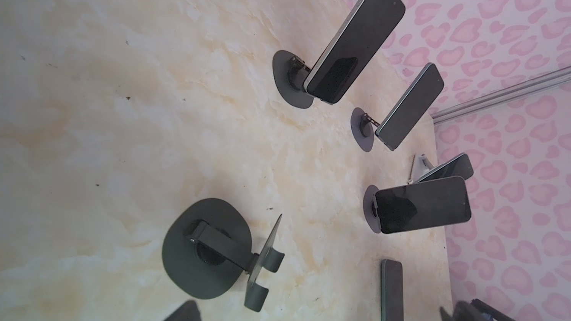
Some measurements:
In the camera image, does the phone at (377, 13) fail to be on the gripper's right? -> no
If the robot turns its camera a little to the right, does the phone move toward the middle of the view? -> yes
